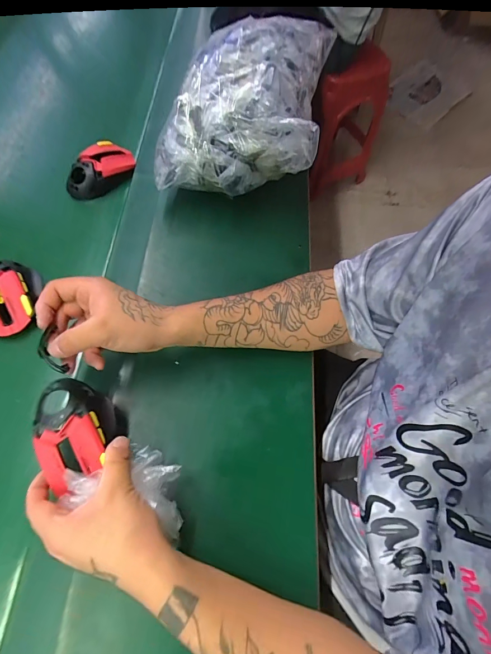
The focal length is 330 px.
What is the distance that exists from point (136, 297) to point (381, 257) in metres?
0.270

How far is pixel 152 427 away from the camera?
15.54 inches

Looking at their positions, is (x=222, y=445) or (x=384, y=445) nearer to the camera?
(x=384, y=445)

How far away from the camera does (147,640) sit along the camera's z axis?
326 millimetres

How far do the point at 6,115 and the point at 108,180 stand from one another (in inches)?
15.23

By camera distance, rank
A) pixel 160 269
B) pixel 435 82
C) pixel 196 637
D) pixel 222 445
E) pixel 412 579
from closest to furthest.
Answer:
pixel 196 637, pixel 412 579, pixel 222 445, pixel 160 269, pixel 435 82

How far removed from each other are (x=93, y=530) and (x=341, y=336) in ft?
1.081

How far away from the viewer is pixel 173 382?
0.418 metres

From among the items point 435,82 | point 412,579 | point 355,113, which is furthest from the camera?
point 435,82

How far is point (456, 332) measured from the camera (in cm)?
26.9

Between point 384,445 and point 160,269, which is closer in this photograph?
point 384,445

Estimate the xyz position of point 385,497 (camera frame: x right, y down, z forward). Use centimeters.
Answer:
(13.7, 16.7, 32.3)

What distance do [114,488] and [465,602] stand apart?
28.2cm

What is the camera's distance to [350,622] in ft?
1.295

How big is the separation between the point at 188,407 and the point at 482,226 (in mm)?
342

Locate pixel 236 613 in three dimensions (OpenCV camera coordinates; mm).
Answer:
(-7, 240, 277)

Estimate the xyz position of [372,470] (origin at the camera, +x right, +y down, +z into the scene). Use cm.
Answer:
(12.7, 14.4, 33.0)

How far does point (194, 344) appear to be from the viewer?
15.23 inches

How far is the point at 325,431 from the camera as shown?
46.6 cm

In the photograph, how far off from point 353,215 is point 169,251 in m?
1.190

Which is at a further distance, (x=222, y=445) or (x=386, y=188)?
(x=386, y=188)

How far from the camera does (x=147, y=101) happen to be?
62.9cm

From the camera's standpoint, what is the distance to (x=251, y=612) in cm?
28.4
